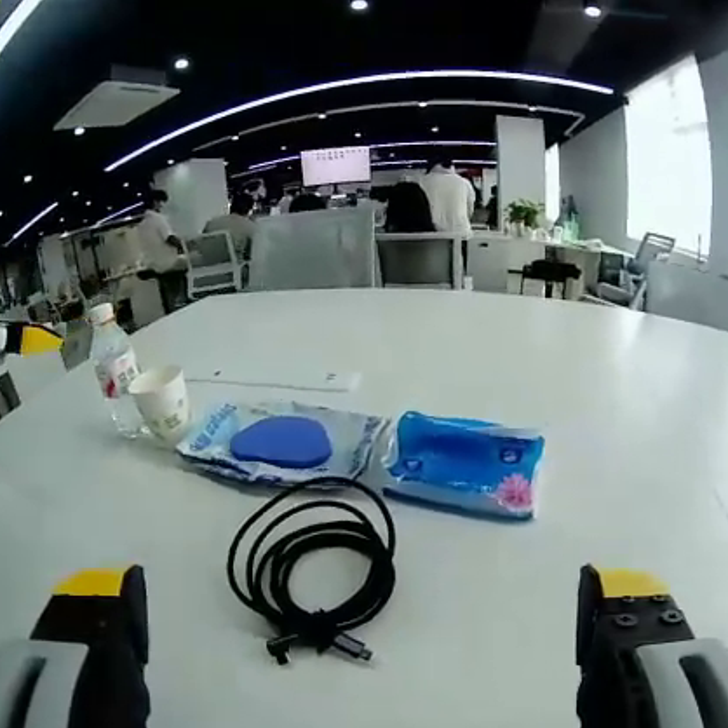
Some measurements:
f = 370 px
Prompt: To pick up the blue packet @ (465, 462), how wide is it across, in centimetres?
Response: 8.3 centimetres

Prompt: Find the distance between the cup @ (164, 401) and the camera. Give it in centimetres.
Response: 39.0 centimetres

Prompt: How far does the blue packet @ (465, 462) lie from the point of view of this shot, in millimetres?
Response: 318 millimetres

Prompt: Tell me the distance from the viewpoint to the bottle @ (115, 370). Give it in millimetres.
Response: 396 millimetres

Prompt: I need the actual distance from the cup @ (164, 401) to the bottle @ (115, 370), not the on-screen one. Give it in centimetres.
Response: 9.1 centimetres

